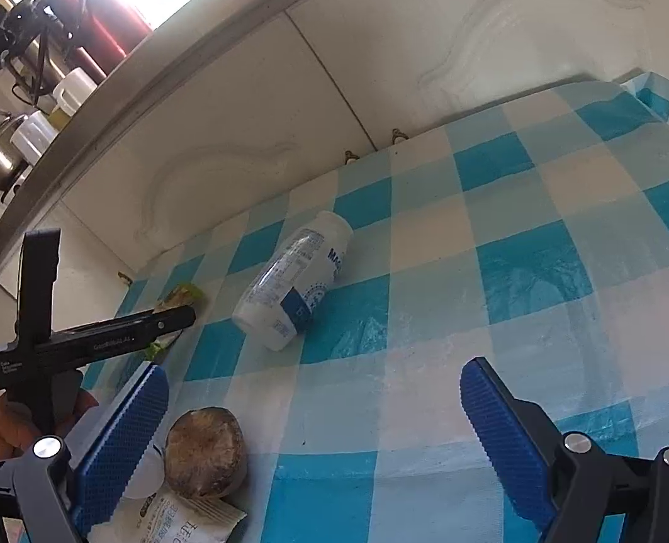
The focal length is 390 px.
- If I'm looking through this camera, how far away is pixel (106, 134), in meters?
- Roughly 0.36 meters.
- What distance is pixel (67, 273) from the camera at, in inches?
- Roughly 22 inches from the viewpoint.
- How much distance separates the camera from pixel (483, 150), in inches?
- Maybe 11 inches.
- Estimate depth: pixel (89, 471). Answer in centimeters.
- About 6 centimeters from the camera.
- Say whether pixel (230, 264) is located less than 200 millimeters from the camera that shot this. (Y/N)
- N.
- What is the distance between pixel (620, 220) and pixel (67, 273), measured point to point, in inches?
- Approximately 29 inches.
